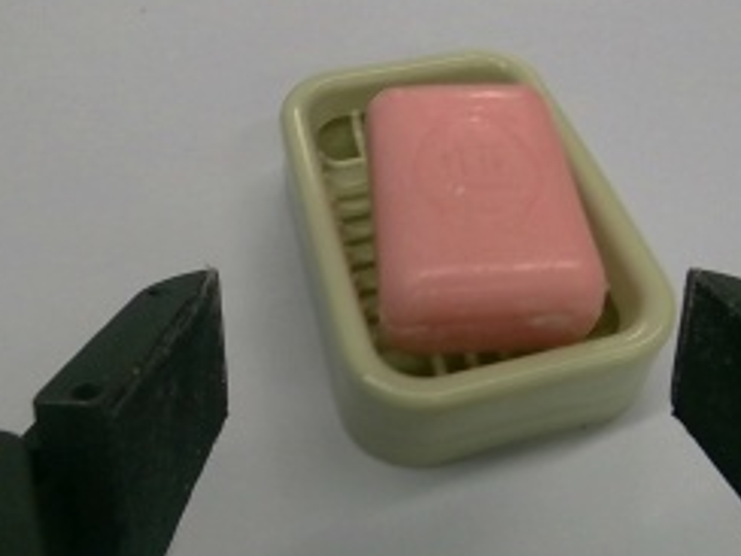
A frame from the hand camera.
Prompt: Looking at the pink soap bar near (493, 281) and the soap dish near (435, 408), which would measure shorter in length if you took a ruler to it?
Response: the pink soap bar

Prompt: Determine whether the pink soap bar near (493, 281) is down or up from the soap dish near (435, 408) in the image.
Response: up

